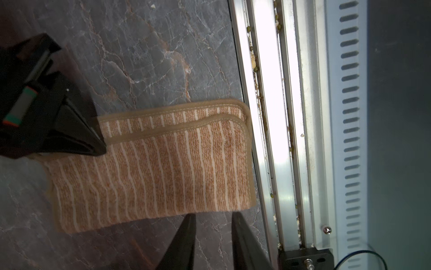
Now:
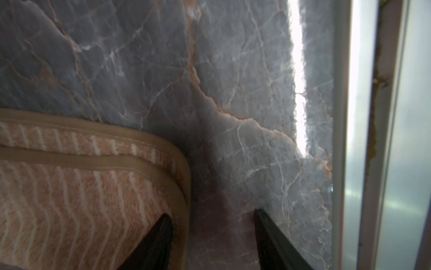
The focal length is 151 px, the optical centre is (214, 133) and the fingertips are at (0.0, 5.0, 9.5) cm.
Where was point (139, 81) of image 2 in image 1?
[161, 96]
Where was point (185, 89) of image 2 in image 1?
[183, 100]
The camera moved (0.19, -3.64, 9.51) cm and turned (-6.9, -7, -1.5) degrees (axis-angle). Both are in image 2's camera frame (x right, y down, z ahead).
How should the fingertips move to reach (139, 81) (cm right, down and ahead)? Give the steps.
Match in image 1: (161, 96)
Lens distortion: small
Corrected for the turn = (161, 96) rotated by (6.9, 7, 1.5) degrees = (181, 77)
Parallax in x = 181 - 139 = 42 px
Pixels from centre = 181 - 214 = -33 px
Depth = (focal length · move right - pixels from centre · move ahead) / parallax = (151 · 0.19 - (-33) · 9.51) / 42 = (28.69 - (-313.83)) / 42 = 342.52 / 42 = 8.2 cm
Right of the camera = (x - centre x) · depth / focal length = (139 - 214) · 8.2 / 151 = -4.1 cm
Down from the camera = (y - centre y) · depth / focal length = (81 - 133) · 8.2 / 151 = -2.8 cm
From the fingertips = (right, down, depth) - fingertips = (-4.1, -2.8, 8.2) - (0.0, 5.0, 9.5) = (-4.1, -7.8, -1.3) cm
Between the fingers? no
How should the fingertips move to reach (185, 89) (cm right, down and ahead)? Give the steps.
Match in image 1: (183, 100)
Lens distortion: small, but non-square pixels can throw off triangulation
Estimated depth ≈ 7.7 cm
Right of the camera ≈ -1.4 cm
Down from the camera ≈ -2.1 cm
From the fingertips = (right, down, depth) - fingertips = (-1.4, -2.1, 7.7) - (0.0, 5.0, 9.5) = (-1.4, -7.1, -1.8) cm
Between the fingers? no
